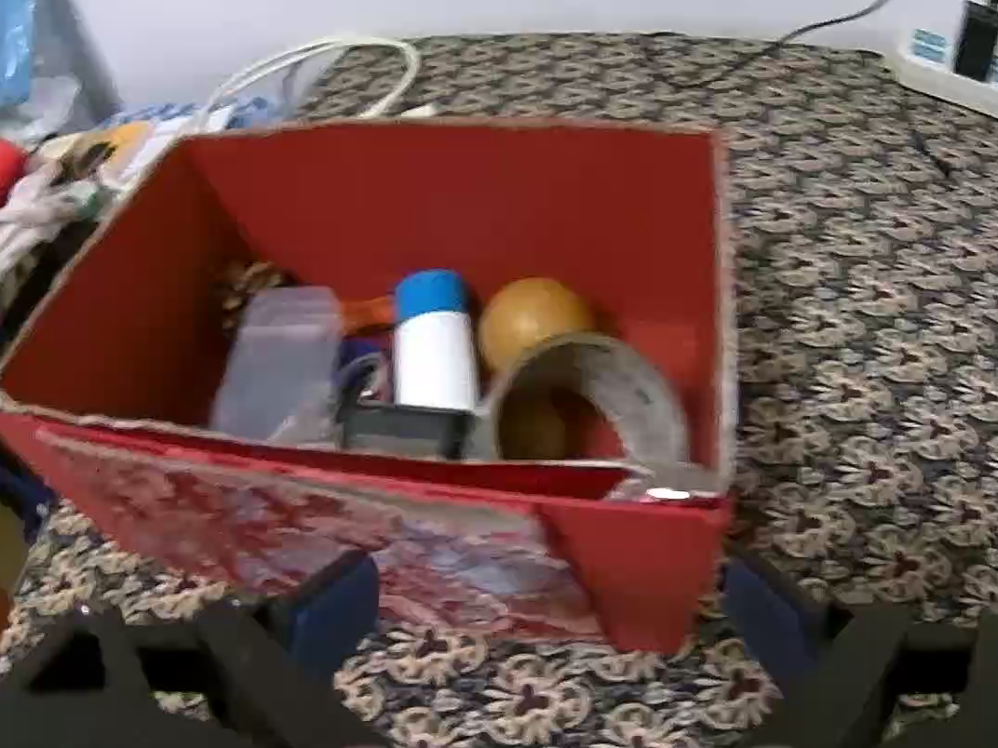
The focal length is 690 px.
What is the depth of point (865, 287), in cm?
39.9
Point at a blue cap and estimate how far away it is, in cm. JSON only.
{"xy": [438, 289], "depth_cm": 36.6}
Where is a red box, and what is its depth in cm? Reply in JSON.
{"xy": [108, 382], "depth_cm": 28.7}
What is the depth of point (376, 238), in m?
0.36
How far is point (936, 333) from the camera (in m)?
0.37
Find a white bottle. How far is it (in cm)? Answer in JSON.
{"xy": [434, 353], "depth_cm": 34.5}
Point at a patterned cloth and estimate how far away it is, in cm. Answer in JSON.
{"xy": [977, 386], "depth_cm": 35.0}
